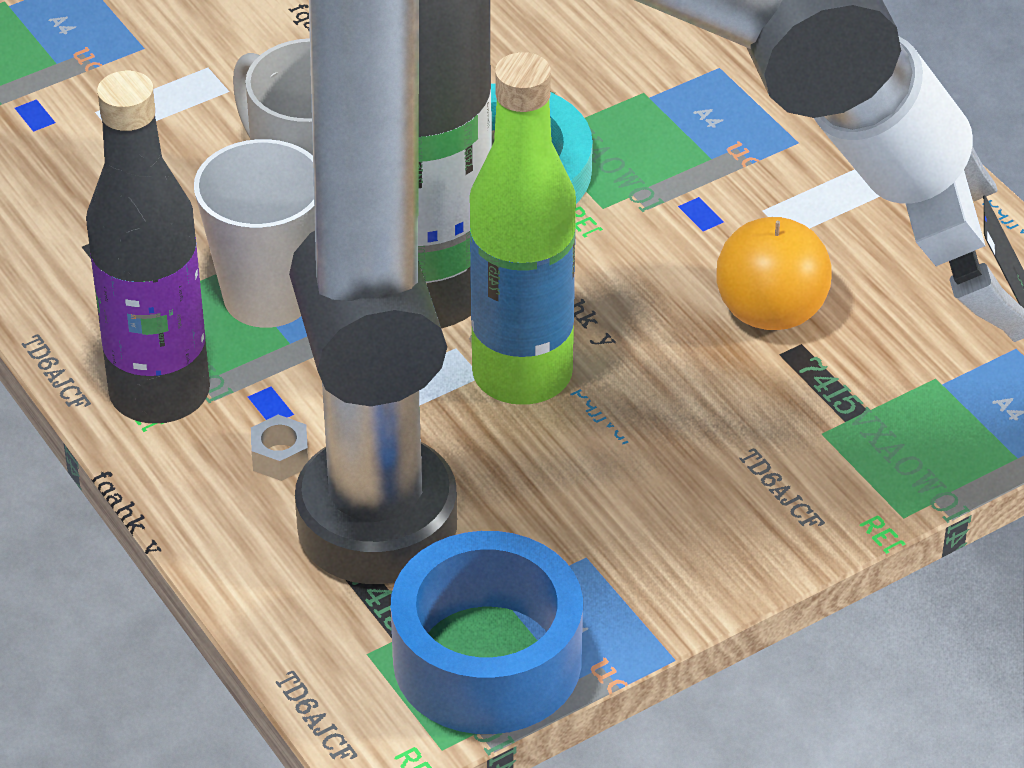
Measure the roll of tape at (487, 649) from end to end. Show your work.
Actual size: about 11.3 cm
Edge pixels: (487, 531), (487, 733)
Size in the image = 733 - 531 = 202 px
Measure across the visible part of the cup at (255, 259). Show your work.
Actual size: about 11.2 cm
Edge pixels: (252, 140), (257, 326)
Size in the image = sqrt((257 - 252)^2 + (326 - 140)^2) = 186 px
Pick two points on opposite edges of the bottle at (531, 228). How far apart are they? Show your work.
Actual size: about 5.9 cm
Edge pixels: (470, 228), (575, 228)
Size in the image = 575 - 470 = 105 px
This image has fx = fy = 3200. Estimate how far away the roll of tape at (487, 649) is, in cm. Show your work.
Depth = focal length * actual size / size in the image = 3200 * 11.3 / 202 = 179.0 cm
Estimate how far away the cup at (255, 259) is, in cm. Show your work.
Depth = focal length * actual size / size in the image = 3200 * 11.2 / 186 = 192.7 cm
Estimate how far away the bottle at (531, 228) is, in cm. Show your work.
Depth = focal length * actual size / size in the image = 3200 * 5.9 / 105 = 179.8 cm
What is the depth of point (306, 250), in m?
1.694
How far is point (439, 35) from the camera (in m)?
1.769
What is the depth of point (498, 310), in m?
1.835
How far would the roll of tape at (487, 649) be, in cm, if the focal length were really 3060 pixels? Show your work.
Depth = focal length * actual size / size in the image = 3060 * 11.3 / 202 = 171.2 cm
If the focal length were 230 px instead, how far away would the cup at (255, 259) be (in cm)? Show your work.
Depth = focal length * actual size / size in the image = 230 * 11.2 / 186 = 13.8 cm
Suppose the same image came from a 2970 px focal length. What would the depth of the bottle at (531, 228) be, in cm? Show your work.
Depth = focal length * actual size / size in the image = 2970 * 5.9 / 105 = 166.9 cm
